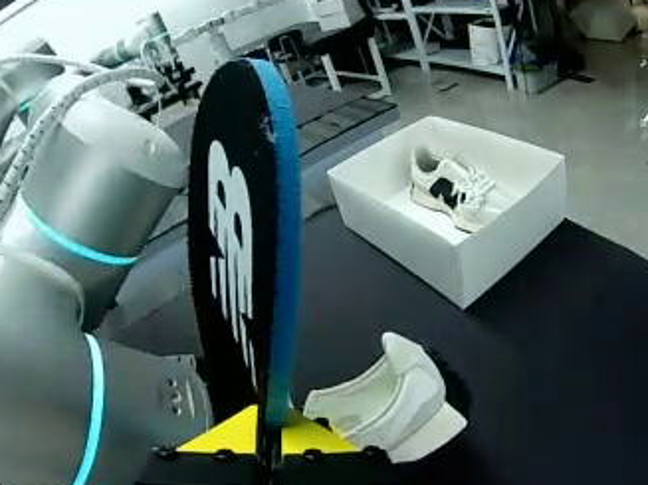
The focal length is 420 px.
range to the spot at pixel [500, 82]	3.334 m
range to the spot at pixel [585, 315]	0.555 m
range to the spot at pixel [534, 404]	0.483 m
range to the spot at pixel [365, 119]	1.451 m
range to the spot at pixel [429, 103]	3.357 m
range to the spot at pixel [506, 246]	0.639 m
